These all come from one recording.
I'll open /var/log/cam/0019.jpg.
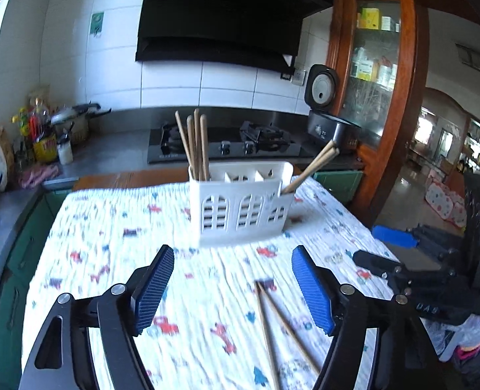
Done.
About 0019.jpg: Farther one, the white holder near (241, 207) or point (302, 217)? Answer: point (302, 217)
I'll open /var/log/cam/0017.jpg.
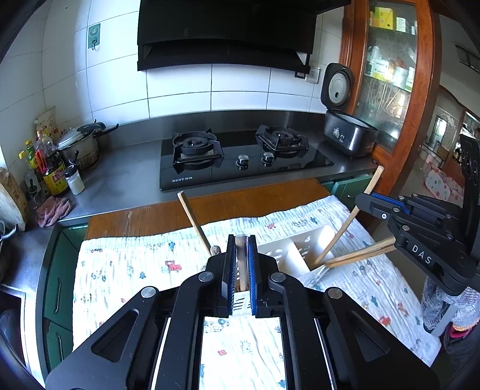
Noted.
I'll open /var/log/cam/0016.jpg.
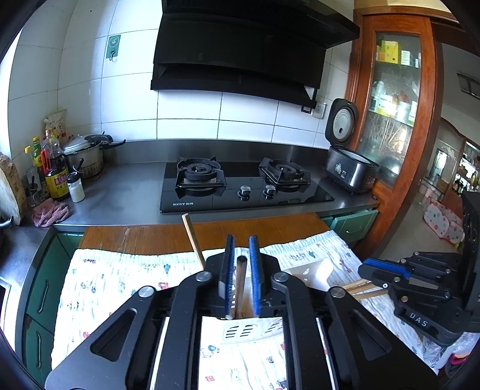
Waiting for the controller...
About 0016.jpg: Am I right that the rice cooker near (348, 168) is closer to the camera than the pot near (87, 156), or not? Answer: no
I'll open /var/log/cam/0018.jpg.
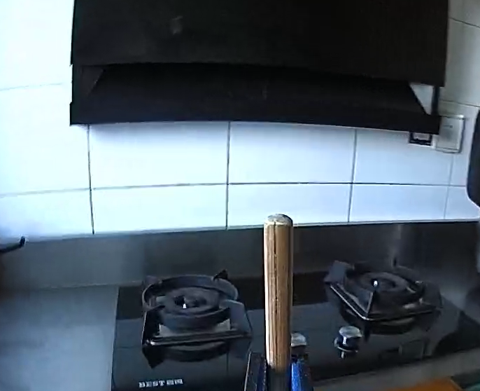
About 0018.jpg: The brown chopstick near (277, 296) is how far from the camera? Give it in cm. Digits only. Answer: 10.6
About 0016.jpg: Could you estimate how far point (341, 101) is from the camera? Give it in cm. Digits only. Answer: 85.6
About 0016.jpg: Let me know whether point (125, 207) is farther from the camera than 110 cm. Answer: no
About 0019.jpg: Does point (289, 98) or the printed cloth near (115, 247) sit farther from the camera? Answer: point (289, 98)
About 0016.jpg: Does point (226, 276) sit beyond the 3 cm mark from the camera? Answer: yes
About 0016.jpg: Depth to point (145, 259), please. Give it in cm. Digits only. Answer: 37.2
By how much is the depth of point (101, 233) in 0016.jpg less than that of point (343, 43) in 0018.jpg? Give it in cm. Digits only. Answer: 52.0
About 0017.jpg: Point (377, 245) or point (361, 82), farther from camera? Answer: point (361, 82)
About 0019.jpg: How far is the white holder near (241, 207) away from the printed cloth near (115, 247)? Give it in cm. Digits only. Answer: 25.4
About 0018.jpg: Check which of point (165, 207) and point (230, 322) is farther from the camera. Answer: point (165, 207)
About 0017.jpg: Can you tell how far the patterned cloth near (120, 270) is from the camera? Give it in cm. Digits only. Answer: 32.0
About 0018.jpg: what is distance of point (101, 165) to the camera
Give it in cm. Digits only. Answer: 97.0
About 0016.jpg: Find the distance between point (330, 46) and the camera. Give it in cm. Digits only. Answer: 69.7
